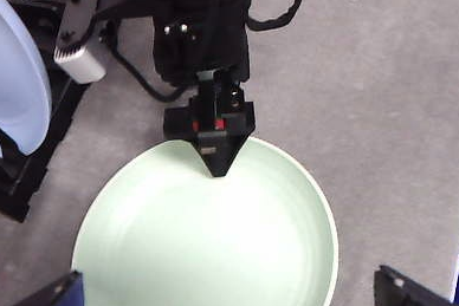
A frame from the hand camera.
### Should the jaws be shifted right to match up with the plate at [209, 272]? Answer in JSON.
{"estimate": false}

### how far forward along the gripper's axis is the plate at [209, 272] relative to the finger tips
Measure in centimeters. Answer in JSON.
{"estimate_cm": 24.3}

